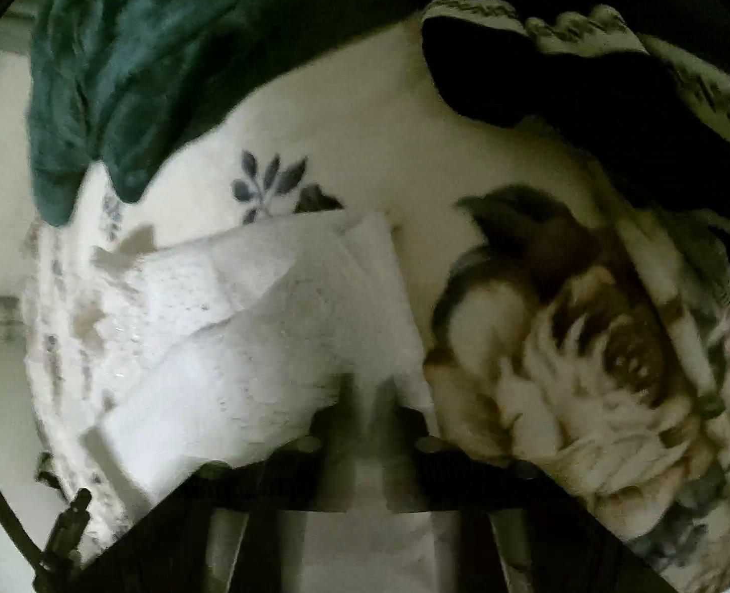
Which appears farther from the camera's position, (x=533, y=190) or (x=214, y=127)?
(x=214, y=127)

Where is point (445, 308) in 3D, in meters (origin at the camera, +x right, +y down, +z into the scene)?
(0.041, 0.006, 0.155)

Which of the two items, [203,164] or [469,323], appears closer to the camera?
[469,323]

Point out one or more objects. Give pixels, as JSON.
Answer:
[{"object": "floral blanket", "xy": [571, 345]}, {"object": "white knitted garment", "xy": [249, 335]}]

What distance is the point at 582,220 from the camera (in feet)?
0.45

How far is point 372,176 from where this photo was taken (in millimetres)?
165

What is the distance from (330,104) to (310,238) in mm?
92

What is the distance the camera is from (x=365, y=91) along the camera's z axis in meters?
0.17

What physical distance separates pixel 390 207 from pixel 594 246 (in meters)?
0.12

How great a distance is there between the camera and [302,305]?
0.16m

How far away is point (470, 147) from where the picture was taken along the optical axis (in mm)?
153

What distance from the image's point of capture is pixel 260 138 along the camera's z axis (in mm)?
188

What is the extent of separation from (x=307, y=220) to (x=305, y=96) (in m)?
0.09

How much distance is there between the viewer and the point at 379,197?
16.4 centimetres

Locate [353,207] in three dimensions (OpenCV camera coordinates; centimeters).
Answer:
(-0.6, -4.9, 16.7)

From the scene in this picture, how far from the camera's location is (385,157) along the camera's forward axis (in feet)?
0.54

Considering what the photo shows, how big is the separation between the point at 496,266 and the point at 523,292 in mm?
19
